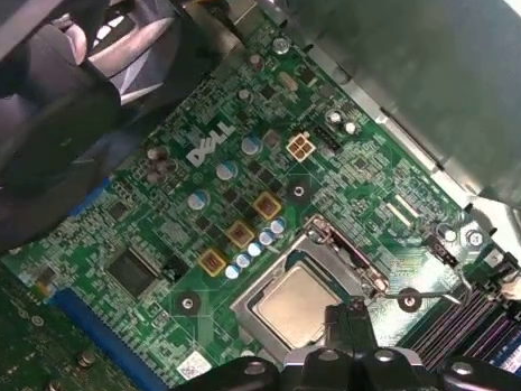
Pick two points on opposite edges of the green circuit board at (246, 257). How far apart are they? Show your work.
Actual size: about 16.0 cm
Edges: (139, 355), (385, 131)
Apparent size = sqrt((385 - 139)^2 + (355 - 131)^2) = 333 px
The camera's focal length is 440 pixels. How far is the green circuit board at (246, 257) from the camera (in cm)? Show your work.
Depth = focal length * actual size / apparent size = 440 * 16.0 / 333 = 21.1 cm
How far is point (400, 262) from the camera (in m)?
0.215
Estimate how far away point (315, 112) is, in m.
0.216
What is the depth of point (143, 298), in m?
0.210
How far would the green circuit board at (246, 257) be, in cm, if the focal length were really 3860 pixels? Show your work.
Depth = focal length * actual size / apparent size = 3860 * 16.0 / 333 = 185.5 cm
